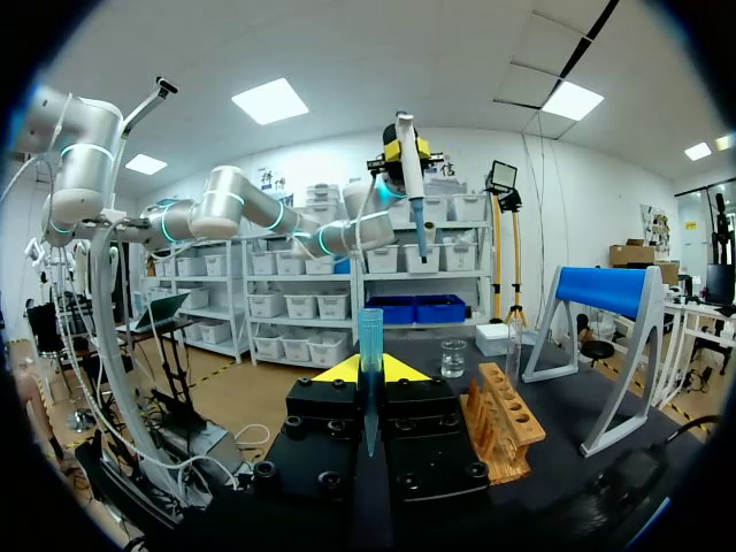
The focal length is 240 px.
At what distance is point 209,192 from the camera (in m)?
0.490

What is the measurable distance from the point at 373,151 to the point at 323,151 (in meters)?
0.606

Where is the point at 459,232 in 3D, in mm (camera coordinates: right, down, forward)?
(796, -337, 2123)

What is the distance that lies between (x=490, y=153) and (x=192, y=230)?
287.3 cm

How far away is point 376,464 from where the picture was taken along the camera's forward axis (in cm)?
26.7

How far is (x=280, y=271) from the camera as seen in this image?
7.252ft

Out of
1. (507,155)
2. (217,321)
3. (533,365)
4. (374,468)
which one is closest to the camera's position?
(374,468)

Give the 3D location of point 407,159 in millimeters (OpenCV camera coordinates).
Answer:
(46, -147, 298)

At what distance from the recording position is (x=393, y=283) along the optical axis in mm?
2543

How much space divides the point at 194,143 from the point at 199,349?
2703 millimetres

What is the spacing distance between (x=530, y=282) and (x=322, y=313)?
2.235 meters

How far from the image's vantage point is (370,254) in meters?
2.057

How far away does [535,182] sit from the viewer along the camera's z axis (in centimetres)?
226.1

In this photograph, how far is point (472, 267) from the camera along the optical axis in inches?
76.15

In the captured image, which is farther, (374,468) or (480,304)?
(480,304)

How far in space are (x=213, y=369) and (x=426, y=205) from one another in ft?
8.770

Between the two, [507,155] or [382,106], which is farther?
[507,155]

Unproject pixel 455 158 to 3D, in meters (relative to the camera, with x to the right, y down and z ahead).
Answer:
(0.928, -1.245, 2.404)

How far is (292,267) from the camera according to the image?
2.172m

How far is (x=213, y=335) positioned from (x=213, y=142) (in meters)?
2.417

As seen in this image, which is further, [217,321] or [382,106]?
[217,321]

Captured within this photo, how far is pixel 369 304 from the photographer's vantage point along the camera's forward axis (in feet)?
7.455

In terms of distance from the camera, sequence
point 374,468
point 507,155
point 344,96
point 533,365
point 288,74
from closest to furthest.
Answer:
point 374,468
point 533,365
point 288,74
point 344,96
point 507,155
